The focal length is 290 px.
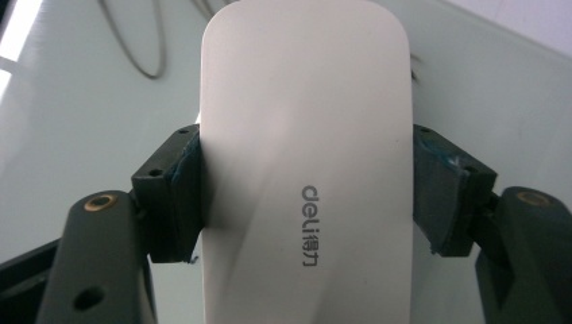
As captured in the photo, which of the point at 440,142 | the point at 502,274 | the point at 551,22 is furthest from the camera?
the point at 551,22

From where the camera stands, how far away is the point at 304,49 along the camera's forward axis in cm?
8.8

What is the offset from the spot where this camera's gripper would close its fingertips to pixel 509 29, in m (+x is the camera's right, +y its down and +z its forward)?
(0.185, -0.108, 0.139)

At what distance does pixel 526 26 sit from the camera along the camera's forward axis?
0.770 ft

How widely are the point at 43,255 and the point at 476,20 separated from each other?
354 mm

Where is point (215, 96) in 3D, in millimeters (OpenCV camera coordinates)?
(-22, -20, 90)

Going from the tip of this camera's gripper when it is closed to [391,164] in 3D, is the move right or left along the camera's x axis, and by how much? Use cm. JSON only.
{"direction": "right", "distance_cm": 2.8}

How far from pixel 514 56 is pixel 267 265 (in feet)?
0.876

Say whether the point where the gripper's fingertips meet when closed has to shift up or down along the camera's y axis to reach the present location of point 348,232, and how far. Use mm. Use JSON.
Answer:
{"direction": "down", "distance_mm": 26}

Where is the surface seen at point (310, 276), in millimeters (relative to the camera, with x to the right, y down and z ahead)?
(8, 35, 90)

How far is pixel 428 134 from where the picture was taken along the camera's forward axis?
92mm

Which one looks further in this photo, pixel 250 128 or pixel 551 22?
pixel 551 22

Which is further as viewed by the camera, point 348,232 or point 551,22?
point 551,22

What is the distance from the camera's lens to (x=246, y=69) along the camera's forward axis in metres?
0.089

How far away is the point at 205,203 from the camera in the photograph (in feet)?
0.295

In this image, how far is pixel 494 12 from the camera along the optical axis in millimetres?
265

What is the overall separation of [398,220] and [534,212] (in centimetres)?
3.6

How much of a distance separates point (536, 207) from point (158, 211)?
0.084 meters

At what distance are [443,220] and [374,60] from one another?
5.0cm

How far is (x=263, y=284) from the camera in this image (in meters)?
0.089

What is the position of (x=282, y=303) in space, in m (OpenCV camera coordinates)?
(-0.001, 0.043, 0.089)

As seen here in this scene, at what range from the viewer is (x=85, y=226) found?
0.203ft

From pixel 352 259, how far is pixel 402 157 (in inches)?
1.38

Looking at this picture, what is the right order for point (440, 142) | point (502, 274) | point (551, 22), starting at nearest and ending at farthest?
point (502, 274) < point (440, 142) < point (551, 22)

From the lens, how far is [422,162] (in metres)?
0.085

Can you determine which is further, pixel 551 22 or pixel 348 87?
pixel 551 22

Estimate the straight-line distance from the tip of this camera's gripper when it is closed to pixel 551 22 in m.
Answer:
0.247
